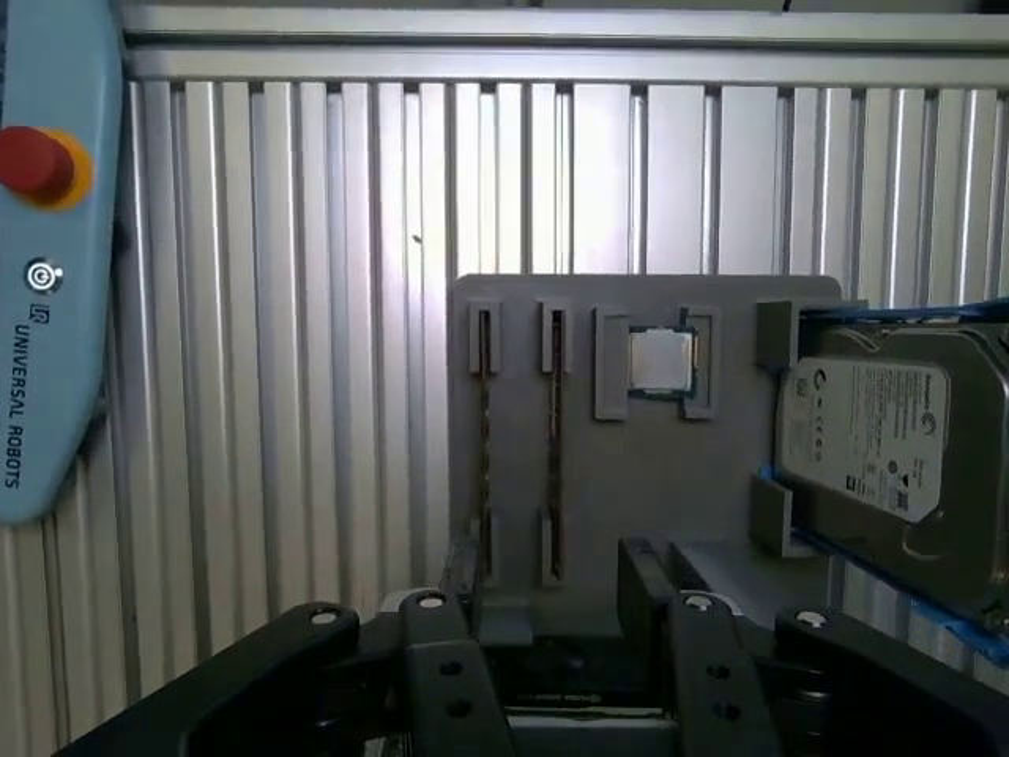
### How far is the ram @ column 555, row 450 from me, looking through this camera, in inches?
12.9 in

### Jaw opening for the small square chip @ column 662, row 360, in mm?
32 mm

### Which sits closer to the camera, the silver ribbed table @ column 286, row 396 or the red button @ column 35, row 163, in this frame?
The red button

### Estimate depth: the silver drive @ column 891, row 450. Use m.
0.241 m

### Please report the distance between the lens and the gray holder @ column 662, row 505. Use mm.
336 mm

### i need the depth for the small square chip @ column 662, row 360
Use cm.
32.0 cm

